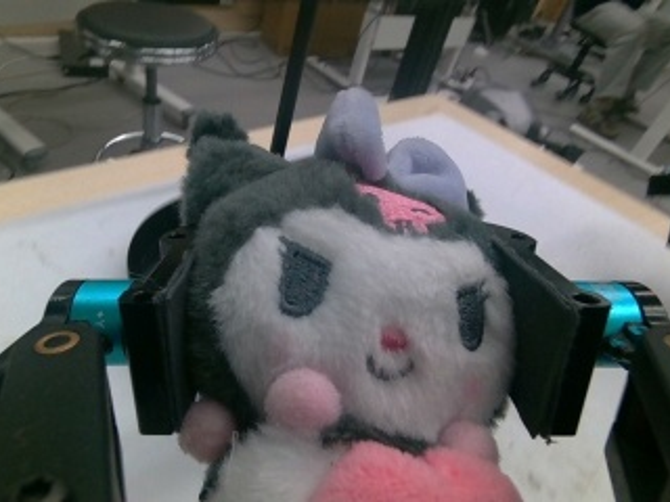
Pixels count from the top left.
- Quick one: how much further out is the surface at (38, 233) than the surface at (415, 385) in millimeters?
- Just about 232 mm.
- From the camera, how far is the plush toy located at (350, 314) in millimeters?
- I'd estimate 74 mm.
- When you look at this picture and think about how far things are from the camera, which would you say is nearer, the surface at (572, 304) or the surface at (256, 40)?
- Going with the surface at (572, 304).
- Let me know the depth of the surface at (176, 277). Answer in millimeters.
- The surface at (176, 277) sits about 77 mm away.
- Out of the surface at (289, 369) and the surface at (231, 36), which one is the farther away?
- The surface at (231, 36) is deeper.
